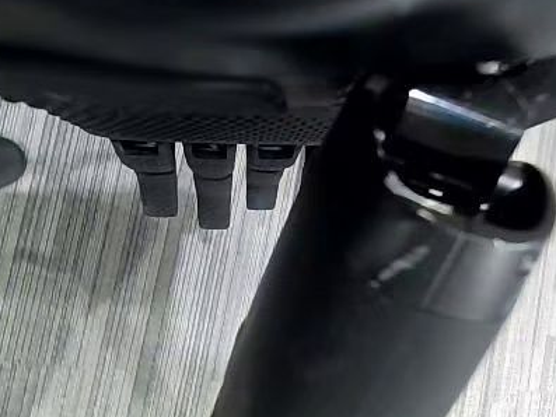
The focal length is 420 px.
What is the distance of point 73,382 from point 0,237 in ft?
0.718

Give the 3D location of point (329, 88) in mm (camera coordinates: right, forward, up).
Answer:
(8, 67, 19)

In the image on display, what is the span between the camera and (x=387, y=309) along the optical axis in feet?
0.216

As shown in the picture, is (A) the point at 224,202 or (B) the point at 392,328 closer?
(B) the point at 392,328

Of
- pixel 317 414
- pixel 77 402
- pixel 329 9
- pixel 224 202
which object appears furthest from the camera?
pixel 77 402

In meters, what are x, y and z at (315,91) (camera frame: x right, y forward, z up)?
(0.006, 0.068, 0.018)

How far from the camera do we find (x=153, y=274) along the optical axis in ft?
2.030

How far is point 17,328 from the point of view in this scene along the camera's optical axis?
533mm

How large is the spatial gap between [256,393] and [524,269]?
0.172 ft

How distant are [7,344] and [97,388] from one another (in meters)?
0.132

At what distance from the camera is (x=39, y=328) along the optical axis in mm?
545

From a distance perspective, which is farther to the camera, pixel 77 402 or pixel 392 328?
pixel 77 402

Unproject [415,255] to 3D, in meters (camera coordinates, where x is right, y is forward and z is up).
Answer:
(0.020, 0.062, -0.007)

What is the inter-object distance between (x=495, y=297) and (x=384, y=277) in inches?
0.71

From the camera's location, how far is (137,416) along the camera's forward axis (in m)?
0.600

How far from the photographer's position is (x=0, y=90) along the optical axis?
0.068 m

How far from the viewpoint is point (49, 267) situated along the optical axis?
55.2 centimetres

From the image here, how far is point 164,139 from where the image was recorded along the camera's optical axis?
95 millimetres

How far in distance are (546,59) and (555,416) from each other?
47.08 inches

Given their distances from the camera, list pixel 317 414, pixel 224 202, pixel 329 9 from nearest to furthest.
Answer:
pixel 329 9
pixel 317 414
pixel 224 202

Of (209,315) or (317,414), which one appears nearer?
(317,414)

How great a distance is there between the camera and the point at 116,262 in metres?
0.596

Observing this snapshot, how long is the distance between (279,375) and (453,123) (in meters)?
0.052
